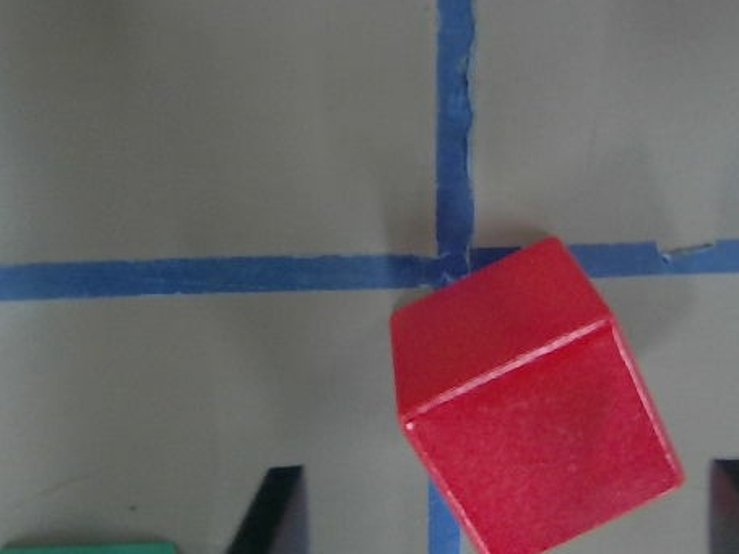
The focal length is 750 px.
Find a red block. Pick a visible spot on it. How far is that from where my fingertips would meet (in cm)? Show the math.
Where the fingertips would meet: pixel (503, 489), depth ~ 16.0 cm
Red block: pixel (531, 423), depth ~ 15.8 cm
Ahead = object depth - fingertip depth = 15.8 - 16.0 = -0.2 cm
Right of the fingertips ~ 0.6 cm
Down from the fingertips ~ -1.5 cm
Straight-line distance = sqrt(ahead**2 + right**2 + down**2) = sqrt((-0.2)**2 + 0.6**2 + (-1.5)**2) = 1.6 cm
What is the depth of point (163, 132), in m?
0.179
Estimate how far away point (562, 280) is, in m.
0.173
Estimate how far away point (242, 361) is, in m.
0.201
